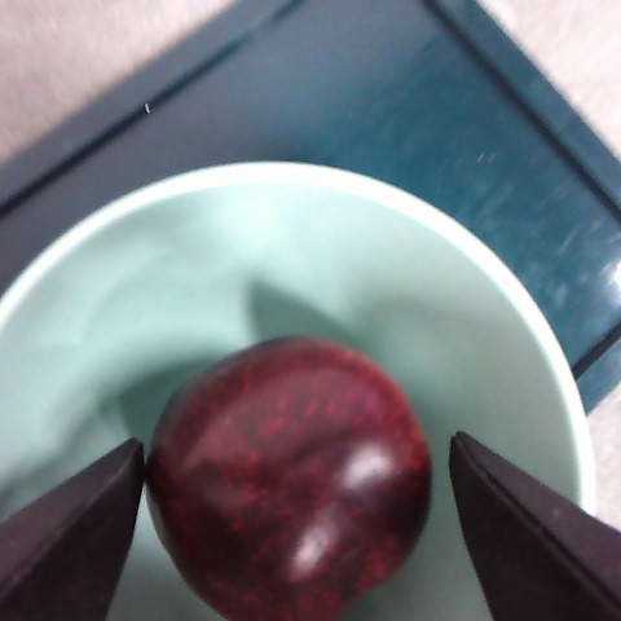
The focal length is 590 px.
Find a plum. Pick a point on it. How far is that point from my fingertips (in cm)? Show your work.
Where the fingertips would meet: pixel (304, 452), depth ≈ 12.3 cm
Plum: pixel (290, 472), depth ≈ 9.5 cm
Ahead = object depth - fingertip depth = 9.5 - 12.3 = -2.8 cm
Right of the fingertips ≈ -0.2 cm
Down from the fingertips ≈ -0.4 cm
Distance = √(ahead² + right² + down²) = √((-2.8)² + (-0.2)² + (-0.4)²) = 2.8 cm
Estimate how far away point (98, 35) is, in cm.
18.2
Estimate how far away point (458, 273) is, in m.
0.130
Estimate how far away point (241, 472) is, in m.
0.096
